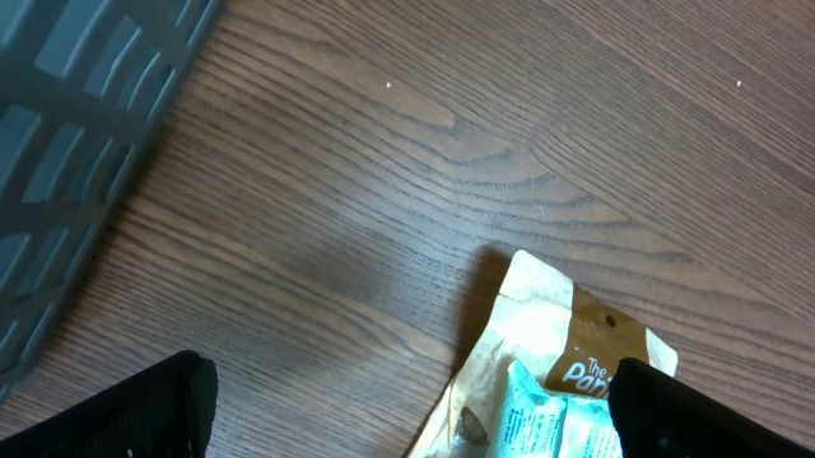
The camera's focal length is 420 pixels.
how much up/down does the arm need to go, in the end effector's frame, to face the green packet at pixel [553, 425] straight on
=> Estimate: 9.9 centimeters down.
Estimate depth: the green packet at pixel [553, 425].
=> Approximately 19.7 centimeters.
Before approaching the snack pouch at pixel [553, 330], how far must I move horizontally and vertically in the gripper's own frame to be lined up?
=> Shift 7.7 centimeters to the right and 7.1 centimeters down.
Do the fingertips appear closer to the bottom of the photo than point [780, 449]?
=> No.
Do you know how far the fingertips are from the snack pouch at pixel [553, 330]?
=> It's 14.6 centimeters.
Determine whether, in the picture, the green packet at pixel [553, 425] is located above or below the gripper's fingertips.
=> In the picture, the green packet at pixel [553, 425] is below the gripper's fingertips.
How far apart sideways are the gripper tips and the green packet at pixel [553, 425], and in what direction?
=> Around 7.0 centimeters to the right.
